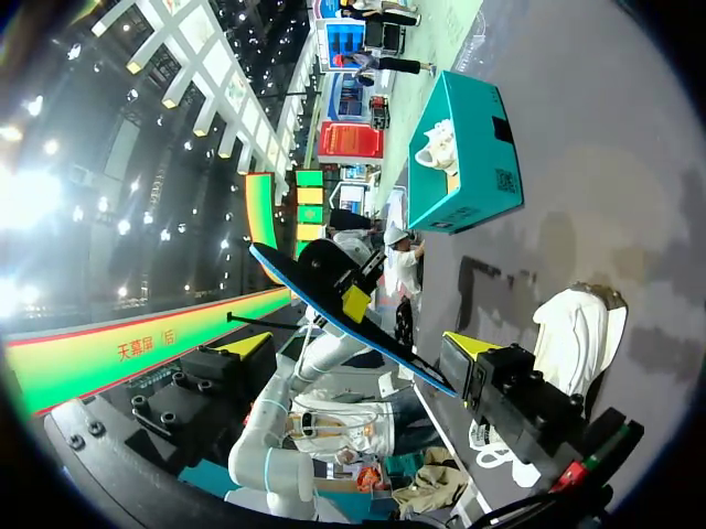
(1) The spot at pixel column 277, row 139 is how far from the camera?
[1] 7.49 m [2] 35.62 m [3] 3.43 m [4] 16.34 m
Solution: [1]
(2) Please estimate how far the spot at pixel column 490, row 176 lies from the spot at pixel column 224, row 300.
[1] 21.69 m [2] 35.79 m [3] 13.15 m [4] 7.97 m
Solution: [4]
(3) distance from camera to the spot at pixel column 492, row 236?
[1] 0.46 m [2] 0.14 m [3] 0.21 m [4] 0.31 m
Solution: [1]
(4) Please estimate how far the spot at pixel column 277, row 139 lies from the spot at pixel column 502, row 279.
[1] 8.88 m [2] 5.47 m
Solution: [1]
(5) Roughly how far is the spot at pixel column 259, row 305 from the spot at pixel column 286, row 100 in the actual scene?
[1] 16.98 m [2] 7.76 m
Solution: [2]
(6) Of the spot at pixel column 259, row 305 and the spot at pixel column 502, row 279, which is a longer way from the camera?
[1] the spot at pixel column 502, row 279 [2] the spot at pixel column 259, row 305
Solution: [2]
